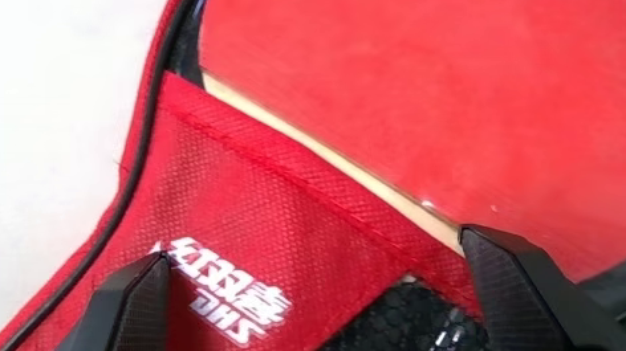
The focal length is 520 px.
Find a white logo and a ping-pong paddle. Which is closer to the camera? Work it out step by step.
White logo: pixel (238, 305), depth ≈ 12.8 cm
Ping-pong paddle: pixel (527, 73), depth ≈ 15.0 cm
Compare the depths: 12.8 < 15.0
Answer: white logo
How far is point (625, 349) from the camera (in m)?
0.078
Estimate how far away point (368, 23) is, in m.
0.157
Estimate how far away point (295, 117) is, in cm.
14.9
